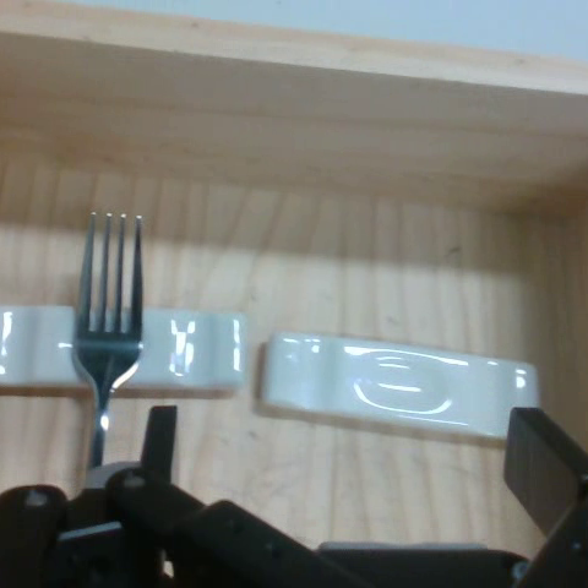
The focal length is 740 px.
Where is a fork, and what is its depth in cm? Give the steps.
Pixel: (108, 346)
Edges: (107, 214), (107, 430)
Apparent size = 430 - 214 = 216 px
Physical size ~ 9.2 cm
Distance from the camera = focal length * physical size / apparent size = 740 * 9.2 / 216 = 31.5 cm
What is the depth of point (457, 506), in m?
0.294
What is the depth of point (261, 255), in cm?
32.3
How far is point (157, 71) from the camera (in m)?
0.263
